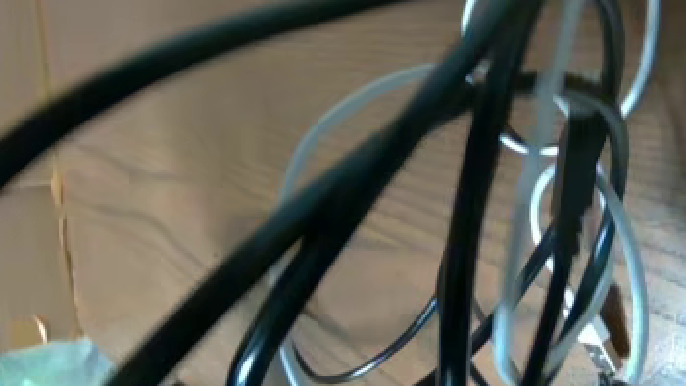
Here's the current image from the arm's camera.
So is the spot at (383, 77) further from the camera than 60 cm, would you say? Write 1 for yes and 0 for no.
0
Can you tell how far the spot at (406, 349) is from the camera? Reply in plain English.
I'd say 31.1 cm.
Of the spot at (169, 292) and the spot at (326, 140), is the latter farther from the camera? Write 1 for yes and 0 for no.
0
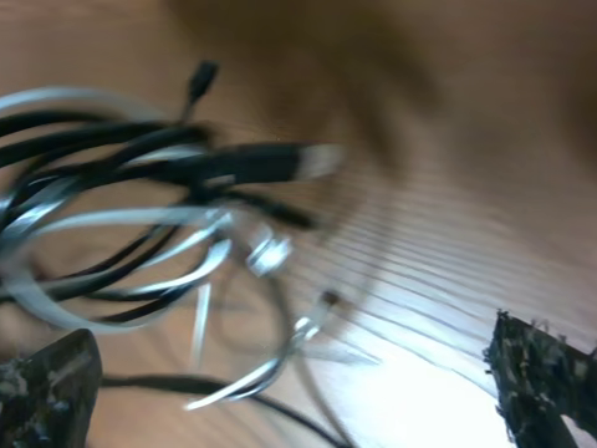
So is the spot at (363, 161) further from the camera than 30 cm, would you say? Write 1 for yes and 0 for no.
0
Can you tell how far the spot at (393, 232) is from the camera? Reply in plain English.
I'd say 18.3 cm.
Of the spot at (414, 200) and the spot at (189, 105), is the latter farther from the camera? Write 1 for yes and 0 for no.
1
